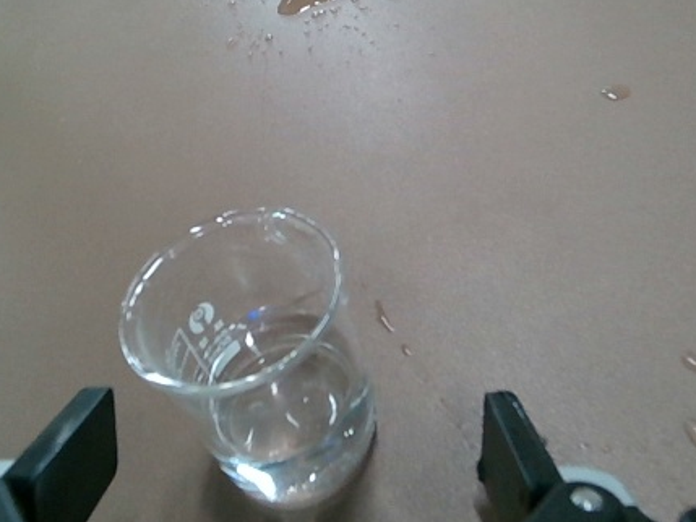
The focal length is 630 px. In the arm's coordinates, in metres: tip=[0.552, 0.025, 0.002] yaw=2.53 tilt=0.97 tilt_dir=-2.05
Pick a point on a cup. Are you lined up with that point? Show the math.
Cup: pixel (236, 325)
Where the gripper would land if lowered straight down: (304, 406)
Error right in the image ≈ -0.025 m
Error up in the image ≈ 0.032 m
Image right, in the arm's axes = (cos(yaw), sin(yaw)) = (cos(2.53), sin(2.53)) = (-0.819, 0.574)
Image up, in the arm's axes = (-sin(yaw), cos(yaw)) = (-0.574, -0.819)
Move = error right * image right + error up * image up = -0.025 * (-0.819, 0.574) + 0.032 * (-0.574, -0.819) = (0.002, -0.041) m
Goal = tip + move = (0.552, 0.025) + (0.002, -0.041) = (0.554, -0.016) m
Distance to move = sqrt(0.002^2 + (-0.041)^2) = 0.041 m
Lined up (within 0.02 m)? 0.041 >= 0.02, so no
